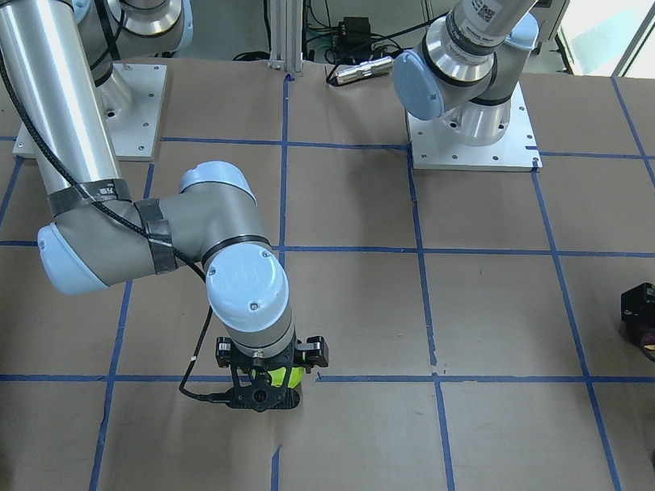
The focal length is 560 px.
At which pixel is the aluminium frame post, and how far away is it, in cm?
(286, 17), 108.6 cm
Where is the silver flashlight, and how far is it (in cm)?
(363, 69), 118.2 cm
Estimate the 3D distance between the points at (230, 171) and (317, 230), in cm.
39.4
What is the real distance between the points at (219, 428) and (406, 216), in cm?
50.0
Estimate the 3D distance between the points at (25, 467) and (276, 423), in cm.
34.8
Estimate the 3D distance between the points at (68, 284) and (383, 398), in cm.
47.5
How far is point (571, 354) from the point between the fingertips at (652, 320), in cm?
13.4
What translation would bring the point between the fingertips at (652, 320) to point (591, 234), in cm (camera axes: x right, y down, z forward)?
-3.1, -14.9, 13.6
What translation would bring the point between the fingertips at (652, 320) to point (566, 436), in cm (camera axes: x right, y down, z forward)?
-15.8, 16.9, -5.5
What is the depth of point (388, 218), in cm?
101.5
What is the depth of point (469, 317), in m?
0.922
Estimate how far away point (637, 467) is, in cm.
81.2
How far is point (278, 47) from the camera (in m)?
1.144
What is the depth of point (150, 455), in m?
0.791
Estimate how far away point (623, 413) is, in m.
0.853
